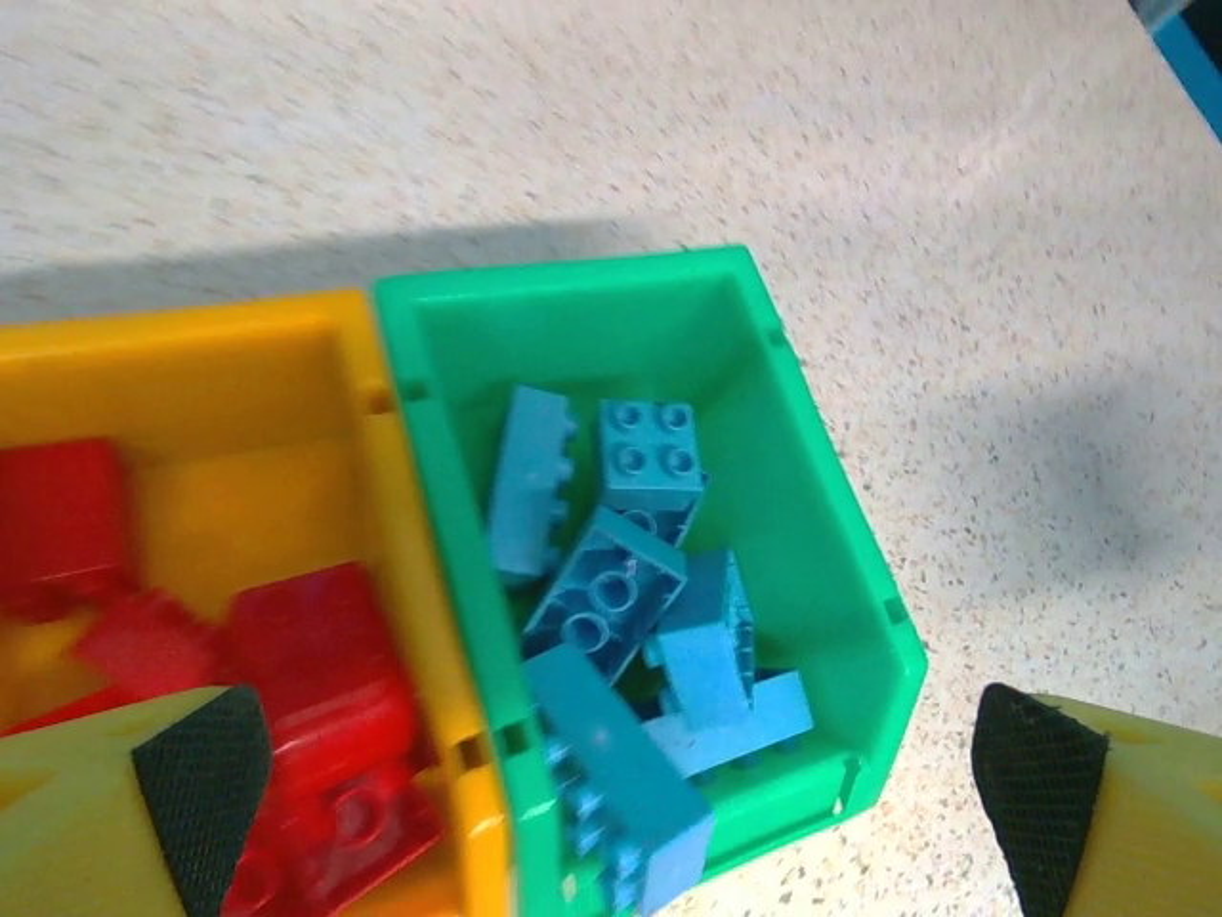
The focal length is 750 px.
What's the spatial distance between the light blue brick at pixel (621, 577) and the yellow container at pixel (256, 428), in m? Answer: about 0.126 m
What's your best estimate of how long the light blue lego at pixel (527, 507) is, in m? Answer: about 0.065 m
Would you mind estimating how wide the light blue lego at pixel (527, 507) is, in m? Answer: about 0.021 m
